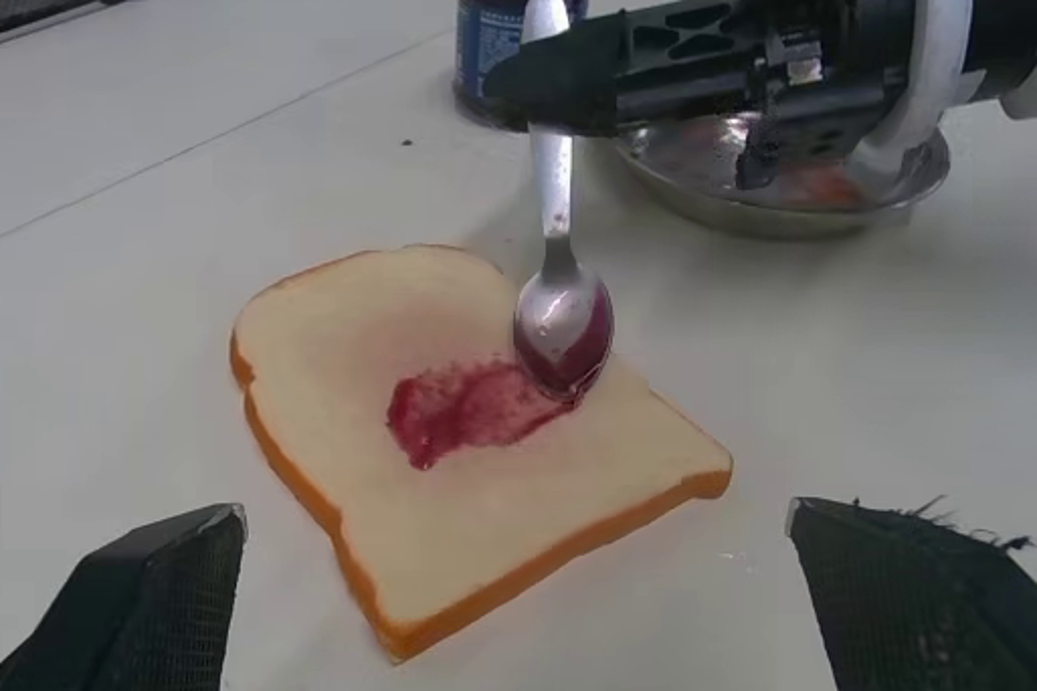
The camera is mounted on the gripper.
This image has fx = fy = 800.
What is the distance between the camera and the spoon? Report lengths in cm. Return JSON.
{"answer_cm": 22.2}
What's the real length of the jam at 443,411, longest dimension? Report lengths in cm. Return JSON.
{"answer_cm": 4.5}
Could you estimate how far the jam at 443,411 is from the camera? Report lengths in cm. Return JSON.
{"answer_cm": 22.5}
